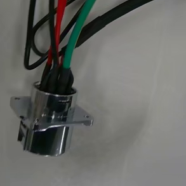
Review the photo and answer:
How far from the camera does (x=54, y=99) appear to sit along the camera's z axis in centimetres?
11.3

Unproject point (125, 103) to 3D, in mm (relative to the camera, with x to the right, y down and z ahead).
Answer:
(17, 6, 135)

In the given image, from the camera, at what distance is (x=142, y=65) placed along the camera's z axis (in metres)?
0.123

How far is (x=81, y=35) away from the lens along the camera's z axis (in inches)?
4.44

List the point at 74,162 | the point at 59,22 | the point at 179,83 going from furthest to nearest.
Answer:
the point at 74,162 > the point at 179,83 > the point at 59,22

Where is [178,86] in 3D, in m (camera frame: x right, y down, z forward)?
(0.045, -0.004, 0.131)

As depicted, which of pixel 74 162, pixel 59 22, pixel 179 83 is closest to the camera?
pixel 59 22

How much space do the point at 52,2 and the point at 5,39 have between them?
1.11 inches

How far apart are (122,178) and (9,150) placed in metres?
0.073

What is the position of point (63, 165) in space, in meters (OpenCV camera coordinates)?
(-0.018, 0.043, 0.157)

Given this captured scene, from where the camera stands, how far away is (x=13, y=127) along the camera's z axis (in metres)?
0.140

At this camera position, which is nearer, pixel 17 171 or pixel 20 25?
pixel 20 25

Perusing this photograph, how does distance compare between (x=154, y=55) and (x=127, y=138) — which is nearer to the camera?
(x=154, y=55)

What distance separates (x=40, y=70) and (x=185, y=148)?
0.099 m

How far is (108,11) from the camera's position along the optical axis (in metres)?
0.107

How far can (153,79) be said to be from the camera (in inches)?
5.03

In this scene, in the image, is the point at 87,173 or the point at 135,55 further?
the point at 87,173

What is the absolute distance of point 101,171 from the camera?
16.1 cm

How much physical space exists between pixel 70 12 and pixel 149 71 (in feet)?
0.161

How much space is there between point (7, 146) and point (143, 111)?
80 millimetres

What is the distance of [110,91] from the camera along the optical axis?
0.130 m

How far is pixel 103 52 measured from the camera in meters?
0.118

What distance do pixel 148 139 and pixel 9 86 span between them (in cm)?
8.4
